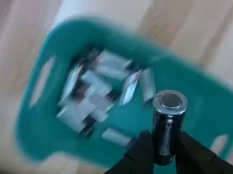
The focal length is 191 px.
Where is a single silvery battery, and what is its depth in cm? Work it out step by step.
Pixel: (166, 124)
Opposite edges: (152, 127), (181, 128)
Apparent size = √((181 − 152)² + (128 − 127)²) = 29 px
Physical size ≈ 1.2 cm
Distance from the camera = focal length × physical size / apparent size = 191 × 1.2 / 29 = 7.9 cm
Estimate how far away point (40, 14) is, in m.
0.213
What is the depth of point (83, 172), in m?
0.271
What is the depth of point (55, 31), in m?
0.220
